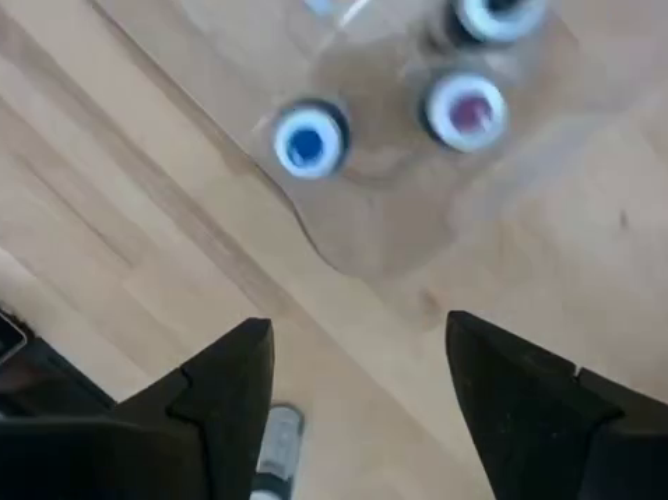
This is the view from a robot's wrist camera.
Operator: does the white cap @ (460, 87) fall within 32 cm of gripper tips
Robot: Yes
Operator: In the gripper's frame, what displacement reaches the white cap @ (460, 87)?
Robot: 6.9 cm to the right, then 5.4 cm up, then 17.2 cm forward
